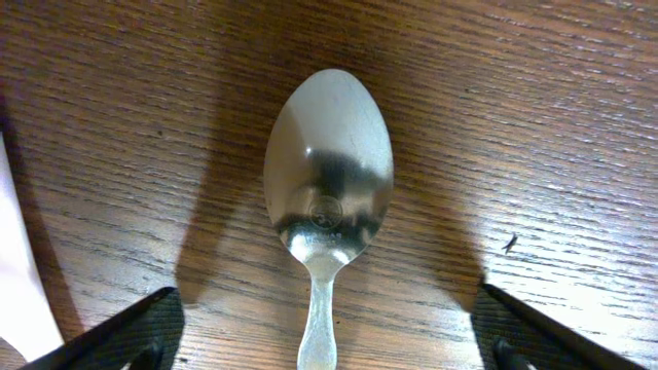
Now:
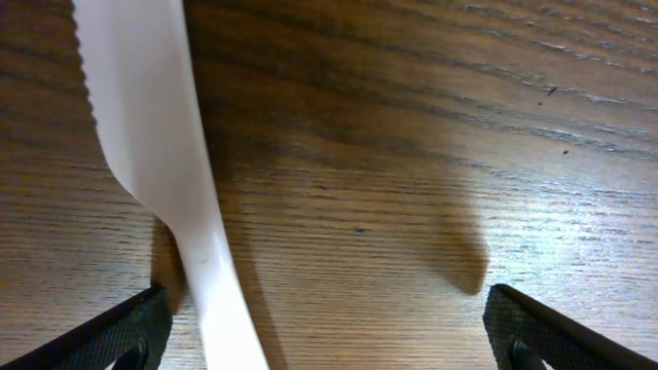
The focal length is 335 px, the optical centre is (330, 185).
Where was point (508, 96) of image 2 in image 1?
[281, 282]
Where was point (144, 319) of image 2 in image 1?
on the gripper
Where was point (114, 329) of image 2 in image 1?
on the gripper
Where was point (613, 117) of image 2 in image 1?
[370, 302]
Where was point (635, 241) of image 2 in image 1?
out of view
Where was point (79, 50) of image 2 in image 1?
out of view
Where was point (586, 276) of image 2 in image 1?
out of view
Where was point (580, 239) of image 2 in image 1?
out of view
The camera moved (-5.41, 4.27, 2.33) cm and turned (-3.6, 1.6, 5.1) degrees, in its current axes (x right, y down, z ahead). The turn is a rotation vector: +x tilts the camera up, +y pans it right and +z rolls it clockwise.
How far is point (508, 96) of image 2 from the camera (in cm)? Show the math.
Match in image 1: (281, 282)
Lens distortion: small
Corrected for the turn = (281, 282) rotated by (3.6, -1.6, -5.1) degrees = (280, 264)
Parallax in x = 280 - 508 = -228 px
Pixels from centre = 280 - 330 = -50 px
Depth = (focal length × move right - pixels from centre × move ahead) / parallax = (335 × (-5.41) - (-50) × 2.33) / (-228) = (-1812.35 - (-116.5)) / (-228) = -1695.85 / (-228) = 7.4 cm
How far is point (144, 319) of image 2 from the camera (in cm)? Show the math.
Match in image 1: it moves with the camera, so can't triangulate
Estimated depth ≈ 8.3 cm
